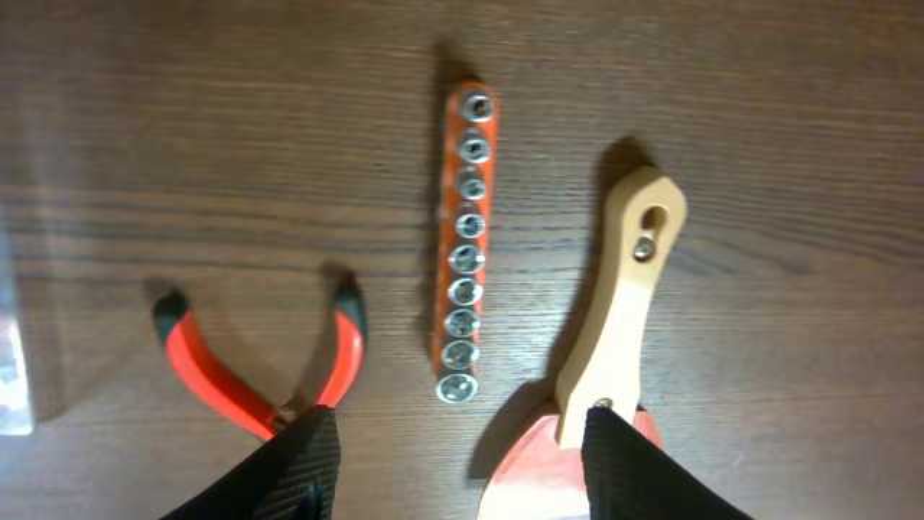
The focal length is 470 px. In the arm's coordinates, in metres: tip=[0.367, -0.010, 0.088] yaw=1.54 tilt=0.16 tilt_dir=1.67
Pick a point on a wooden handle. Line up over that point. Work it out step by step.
Wooden handle: pixel (646, 202)
Where the gripper would land: (420, 247)
Gap right in the picture ≈ 0.082 m
Gap up in the picture ≈ 0.021 m
Picture right, in the arm's axes = (cos(yaw), sin(yaw)) = (cos(1.54), sin(1.54)) = (0.031, 1.000)
Picture up, in the arm's axes = (-sin(yaw), cos(yaw)) = (-1.000, 0.031)
Move = gap right * picture right + gap up * picture up = 0.082 * (0.031, 1.000) + 0.021 * (-1.000, 0.031) = (-0.018, 0.083) m
Goal = tip + move = (0.367, -0.010) + (-0.018, 0.083) = (0.349, 0.073) m
Distance to move = sqrt((-0.018)^2 + 0.083^2) = 0.085 m
Lined up to begin with (within 0.02 m)? 0.085 >= 0.02, so no
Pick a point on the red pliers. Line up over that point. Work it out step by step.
Red pliers: pixel (204, 374)
Where the gripper would land: (420, 247)
Gap right in the picture ≈ -0.086 m
Gap up in the picture ≈ -0.045 m
Picture right, in the arm's axes = (cos(yaw), sin(yaw)) = (cos(1.54), sin(1.54)) = (0.031, 1.000)
Picture up, in the arm's axes = (-sin(yaw), cos(yaw)) = (-1.000, 0.031)
Move = gap right * picture right + gap up * picture up = -0.086 * (0.031, 1.000) + (-0.045) * (-1.000, 0.031) = (0.042, -0.087) m
Goal = tip + move = (0.367, -0.010) + (0.042, -0.087) = (0.409, -0.097) m
Distance to move = sqrt(0.042^2 + (-0.087)^2) = 0.097 m
Lined up to begin with (within 0.02 m)? 0.097 >= 0.02, so no
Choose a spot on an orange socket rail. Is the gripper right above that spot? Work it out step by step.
Orange socket rail: pixel (472, 107)
Where the gripper would land: (420, 247)
Gap right in the picture ≈ 0.018 m
Gap up in the picture ≈ 0.054 m
Picture right, in the arm's axes = (cos(yaw), sin(yaw)) = (cos(1.54), sin(1.54)) = (0.031, 1.000)
Picture up, in the arm's axes = (-sin(yaw), cos(yaw)) = (-1.000, 0.031)
Move = gap right * picture right + gap up * picture up = 0.018 * (0.031, 1.000) + 0.054 * (-1.000, 0.031) = (-0.053, 0.020) m
Goal = tip + move = (0.367, -0.010) + (-0.053, 0.020) = (0.314, 0.010) m
Distance to move = sqrt((-0.053)^2 + 0.020^2) = 0.057 m
Lined up (within 0.02 m)? 0.057 >= 0.02, so no
